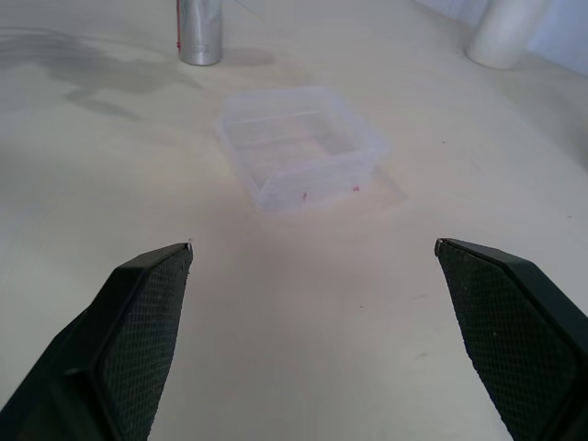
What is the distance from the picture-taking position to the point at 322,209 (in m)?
0.273

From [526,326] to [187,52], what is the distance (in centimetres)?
42.2

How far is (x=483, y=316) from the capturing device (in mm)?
80

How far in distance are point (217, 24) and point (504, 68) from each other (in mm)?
420

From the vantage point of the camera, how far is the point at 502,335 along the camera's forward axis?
7.3cm

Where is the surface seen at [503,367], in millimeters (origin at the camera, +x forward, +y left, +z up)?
(72, -44, -30)

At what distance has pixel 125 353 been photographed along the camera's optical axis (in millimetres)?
63

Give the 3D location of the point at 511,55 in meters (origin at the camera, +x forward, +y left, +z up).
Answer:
(0.510, -0.322, 0.236)

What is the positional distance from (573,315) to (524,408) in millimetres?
20

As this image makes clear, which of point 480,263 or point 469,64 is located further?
point 469,64

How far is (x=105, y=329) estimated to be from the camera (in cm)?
6.1

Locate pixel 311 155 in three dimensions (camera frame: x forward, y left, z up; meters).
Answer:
(0.317, -0.022, 0.057)

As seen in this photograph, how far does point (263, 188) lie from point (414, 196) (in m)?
0.129

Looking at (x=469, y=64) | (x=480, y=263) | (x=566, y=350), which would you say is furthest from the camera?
(x=469, y=64)

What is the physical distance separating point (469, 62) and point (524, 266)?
0.563 meters

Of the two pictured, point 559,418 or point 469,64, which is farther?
point 469,64

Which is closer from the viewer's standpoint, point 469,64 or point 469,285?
point 469,285

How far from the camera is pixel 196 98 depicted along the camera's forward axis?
0.360 m

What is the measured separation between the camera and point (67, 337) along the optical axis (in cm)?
6.0

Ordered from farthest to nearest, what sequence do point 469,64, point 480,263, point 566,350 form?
point 469,64 → point 480,263 → point 566,350

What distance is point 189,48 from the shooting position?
1.298 ft

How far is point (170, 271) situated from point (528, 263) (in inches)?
3.14

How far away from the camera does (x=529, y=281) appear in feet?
0.228
